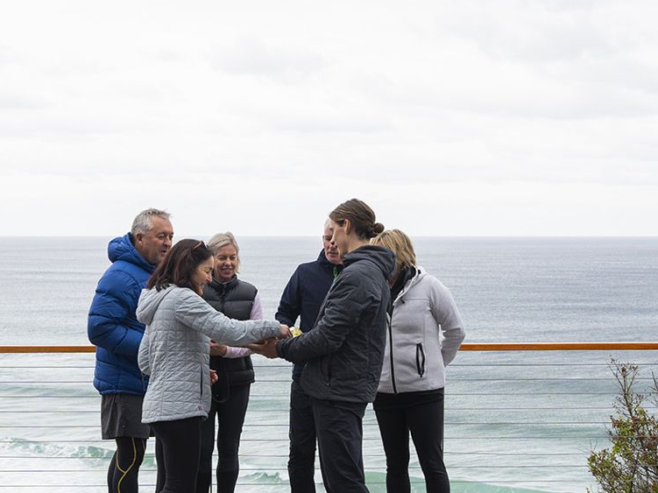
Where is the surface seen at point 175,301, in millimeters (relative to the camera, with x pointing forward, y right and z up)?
(3380, -516, -186)

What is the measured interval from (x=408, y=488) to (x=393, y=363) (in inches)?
21.7

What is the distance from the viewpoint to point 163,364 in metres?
3.43

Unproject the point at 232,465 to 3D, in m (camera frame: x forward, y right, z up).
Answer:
(4.01, -0.38, -0.88)

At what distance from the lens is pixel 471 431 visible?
783 inches

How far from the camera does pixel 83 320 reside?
37.6 m

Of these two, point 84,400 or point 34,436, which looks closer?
point 34,436

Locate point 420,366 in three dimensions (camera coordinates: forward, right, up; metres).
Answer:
(3.78, 0.33, -0.45)

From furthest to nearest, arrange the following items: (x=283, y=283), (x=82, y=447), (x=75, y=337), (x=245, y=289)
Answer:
1. (x=283, y=283)
2. (x=75, y=337)
3. (x=82, y=447)
4. (x=245, y=289)

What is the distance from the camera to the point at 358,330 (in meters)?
3.50

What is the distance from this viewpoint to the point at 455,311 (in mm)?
3767

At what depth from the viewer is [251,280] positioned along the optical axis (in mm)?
53475

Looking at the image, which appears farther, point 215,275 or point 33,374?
point 33,374

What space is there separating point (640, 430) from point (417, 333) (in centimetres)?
375

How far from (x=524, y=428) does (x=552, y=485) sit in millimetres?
4408

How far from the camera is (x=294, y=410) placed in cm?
401

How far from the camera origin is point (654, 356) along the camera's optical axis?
3200cm

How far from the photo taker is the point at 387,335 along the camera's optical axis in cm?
385

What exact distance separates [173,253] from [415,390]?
1057 millimetres

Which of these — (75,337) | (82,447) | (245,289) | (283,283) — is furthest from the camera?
(283,283)

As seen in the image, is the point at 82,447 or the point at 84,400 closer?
the point at 82,447

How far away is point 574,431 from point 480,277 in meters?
44.2

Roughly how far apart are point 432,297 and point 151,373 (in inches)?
43.6
